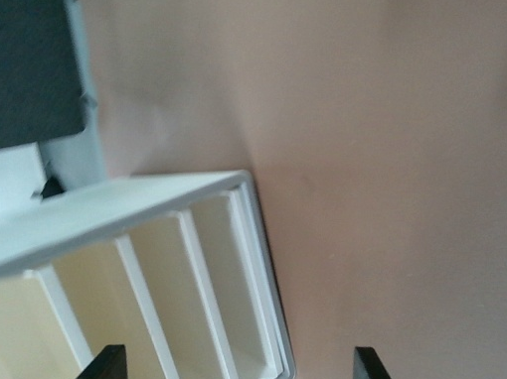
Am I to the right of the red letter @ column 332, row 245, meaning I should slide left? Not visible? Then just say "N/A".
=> N/A
